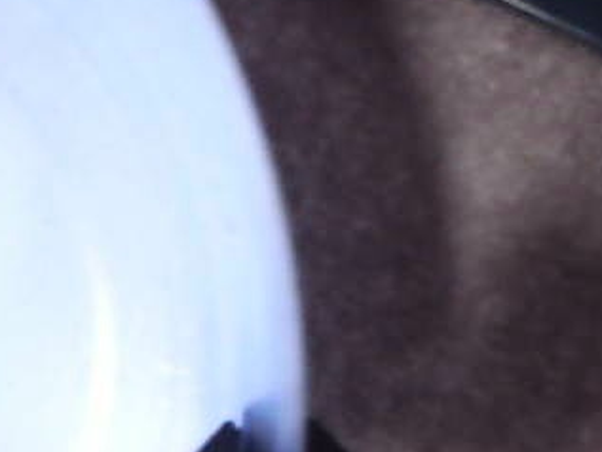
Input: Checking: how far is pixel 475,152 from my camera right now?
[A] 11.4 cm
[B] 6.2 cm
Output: [A]
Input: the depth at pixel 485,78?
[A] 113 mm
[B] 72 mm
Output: [A]
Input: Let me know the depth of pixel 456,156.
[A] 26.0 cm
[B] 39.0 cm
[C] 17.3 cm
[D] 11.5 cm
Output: [D]
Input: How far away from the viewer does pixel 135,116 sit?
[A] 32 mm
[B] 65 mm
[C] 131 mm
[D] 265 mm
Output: [C]
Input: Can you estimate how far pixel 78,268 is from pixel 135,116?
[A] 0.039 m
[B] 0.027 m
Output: [B]
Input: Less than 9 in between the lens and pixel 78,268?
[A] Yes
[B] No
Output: [A]
